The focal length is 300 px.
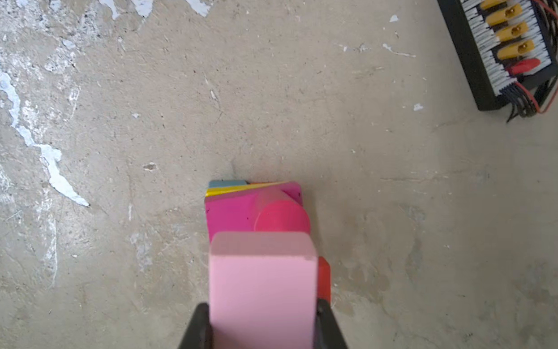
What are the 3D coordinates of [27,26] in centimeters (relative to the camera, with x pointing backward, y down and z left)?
(-19.2, -9.8, 17.8)

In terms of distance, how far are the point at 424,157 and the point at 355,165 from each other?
0.063 metres

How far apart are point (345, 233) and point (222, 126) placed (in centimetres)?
13.4

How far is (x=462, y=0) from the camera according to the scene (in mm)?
244

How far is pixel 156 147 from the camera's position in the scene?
0.732 feet

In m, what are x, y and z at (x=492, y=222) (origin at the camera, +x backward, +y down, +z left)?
(-0.297, 0.039, -0.193)

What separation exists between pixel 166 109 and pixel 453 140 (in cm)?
24.4

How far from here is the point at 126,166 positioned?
22.0 centimetres

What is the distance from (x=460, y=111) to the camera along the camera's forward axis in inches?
10.82

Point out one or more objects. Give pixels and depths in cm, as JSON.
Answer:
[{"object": "pale pink block", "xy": [262, 278], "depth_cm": 8.2}]

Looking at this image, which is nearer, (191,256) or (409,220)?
(191,256)

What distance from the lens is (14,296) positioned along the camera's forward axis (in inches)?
8.51

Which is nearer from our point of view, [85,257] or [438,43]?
[85,257]

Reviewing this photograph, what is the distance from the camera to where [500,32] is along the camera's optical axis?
0.832 feet

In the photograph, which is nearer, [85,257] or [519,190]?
[85,257]

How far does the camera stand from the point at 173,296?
242mm

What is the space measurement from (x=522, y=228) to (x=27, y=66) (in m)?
0.436

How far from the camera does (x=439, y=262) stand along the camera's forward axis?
29.1 centimetres
